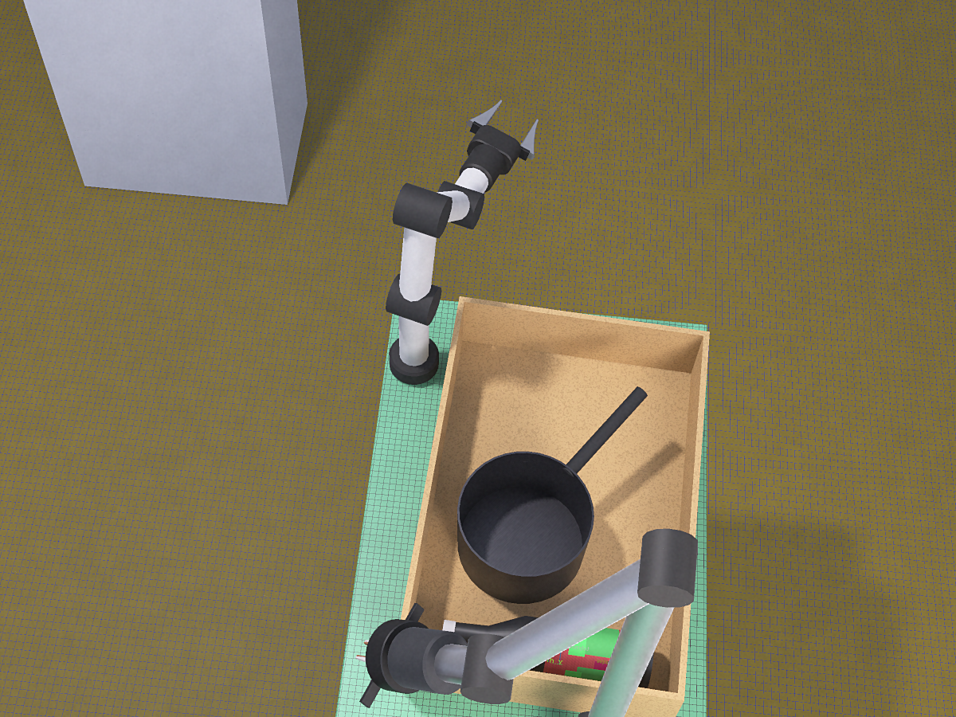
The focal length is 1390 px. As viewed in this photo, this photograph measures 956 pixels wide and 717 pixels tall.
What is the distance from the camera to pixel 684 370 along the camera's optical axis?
90.22 inches

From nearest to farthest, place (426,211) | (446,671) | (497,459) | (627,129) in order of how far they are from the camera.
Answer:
(446,671), (426,211), (497,459), (627,129)

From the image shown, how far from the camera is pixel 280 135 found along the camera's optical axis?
321.9 centimetres

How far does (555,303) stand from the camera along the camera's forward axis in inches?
129.60

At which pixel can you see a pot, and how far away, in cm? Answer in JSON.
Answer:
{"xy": [530, 519], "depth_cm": 214.5}

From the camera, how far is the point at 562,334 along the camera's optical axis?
2250mm

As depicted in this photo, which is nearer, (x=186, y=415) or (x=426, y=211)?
(x=426, y=211)

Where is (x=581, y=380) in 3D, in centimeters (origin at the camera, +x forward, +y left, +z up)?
(228.0, -17.0, -3.6)

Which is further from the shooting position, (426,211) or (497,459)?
(497,459)

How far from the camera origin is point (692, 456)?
2.112 m

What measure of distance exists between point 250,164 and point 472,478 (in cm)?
147.7

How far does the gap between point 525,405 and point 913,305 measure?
4.786 ft

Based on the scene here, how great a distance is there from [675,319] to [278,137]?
3.336 feet

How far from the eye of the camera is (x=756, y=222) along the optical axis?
11.278ft

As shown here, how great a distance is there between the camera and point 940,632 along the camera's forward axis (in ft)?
9.531

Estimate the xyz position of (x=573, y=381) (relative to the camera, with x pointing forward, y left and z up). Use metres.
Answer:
(2.279, -0.157, -0.037)

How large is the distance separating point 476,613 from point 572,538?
0.623 ft

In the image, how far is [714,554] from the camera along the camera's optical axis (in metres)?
2.977
